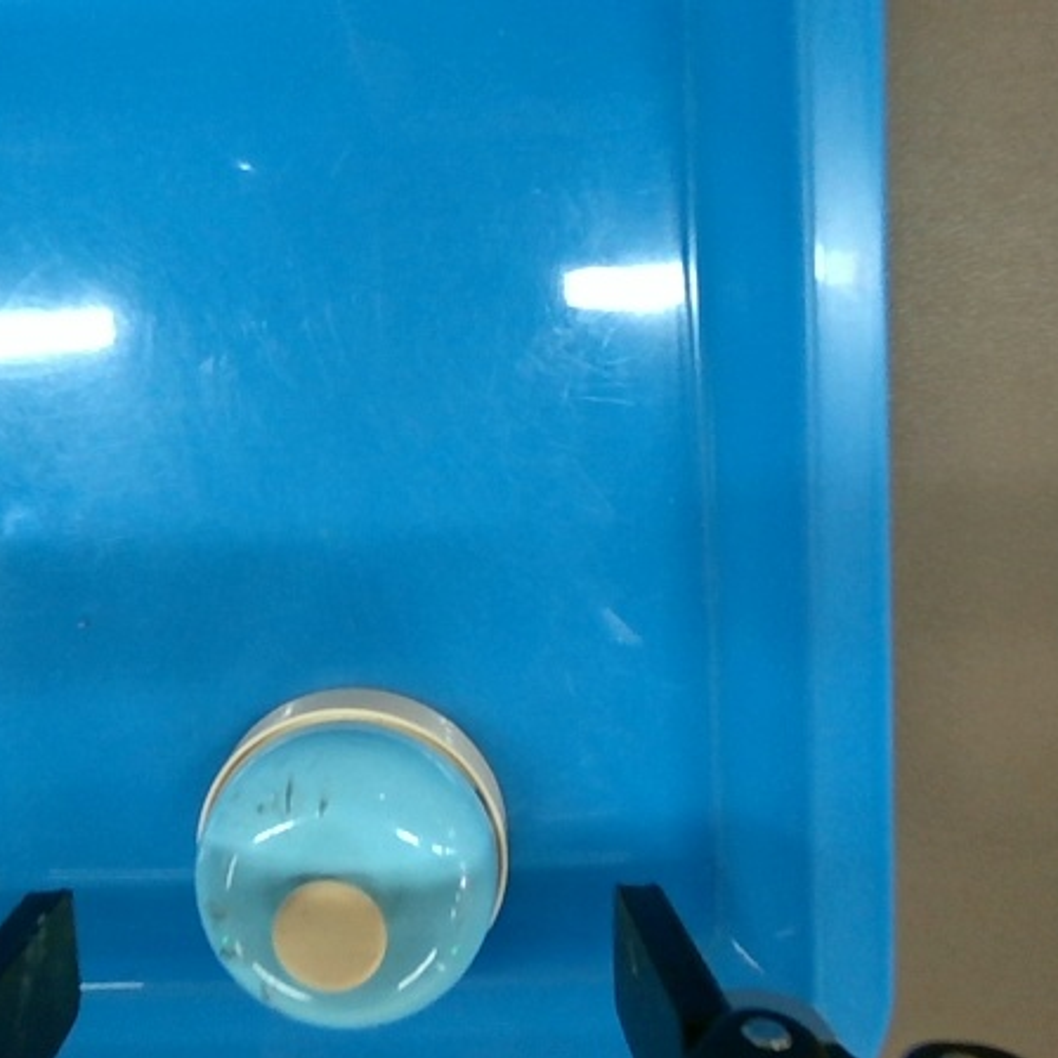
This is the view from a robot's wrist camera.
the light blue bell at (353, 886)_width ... 5.8 cm
